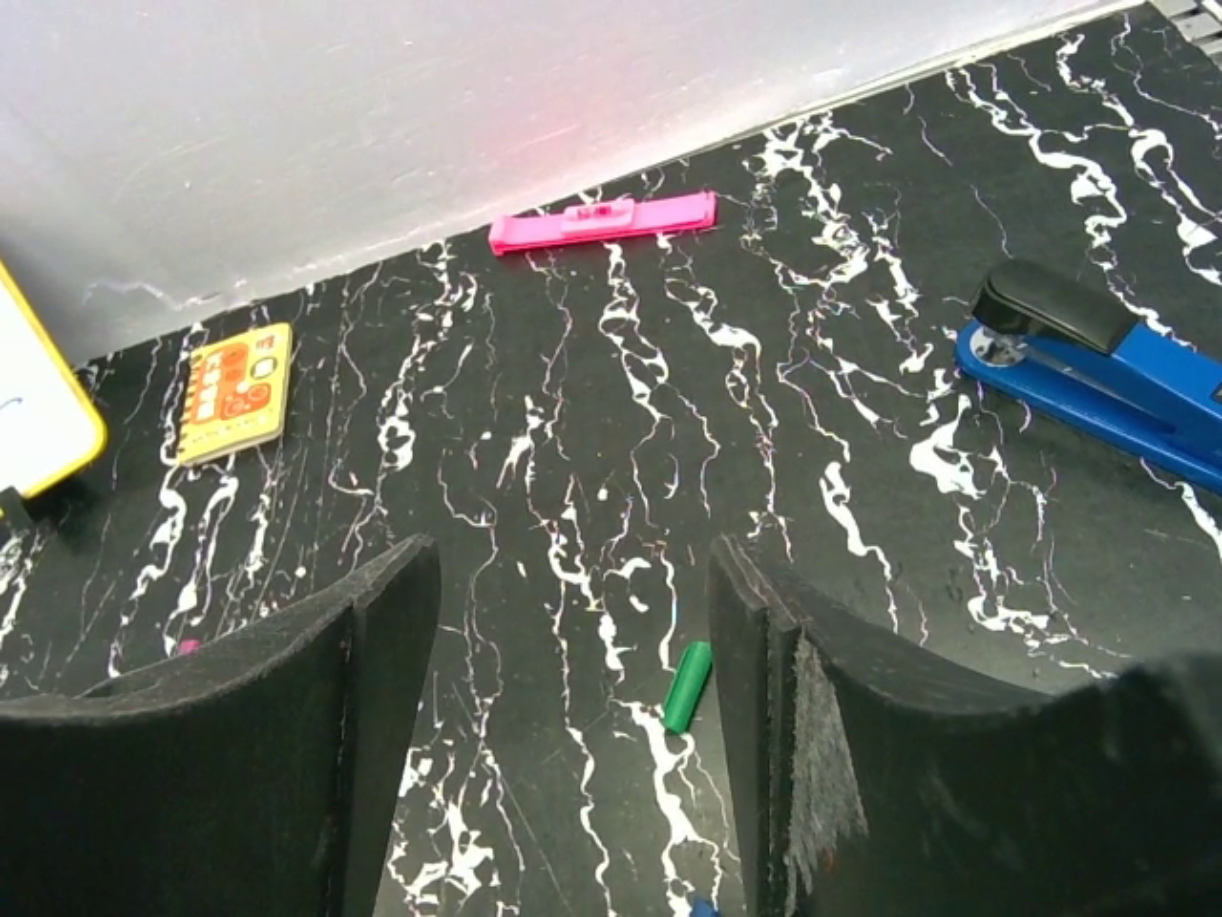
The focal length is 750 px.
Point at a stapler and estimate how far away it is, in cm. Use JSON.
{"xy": [1108, 373], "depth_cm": 32.2}
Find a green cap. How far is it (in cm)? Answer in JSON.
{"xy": [688, 686], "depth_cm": 33.5}
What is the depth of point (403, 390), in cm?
49.6
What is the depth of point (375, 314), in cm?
54.5
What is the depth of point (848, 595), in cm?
34.5
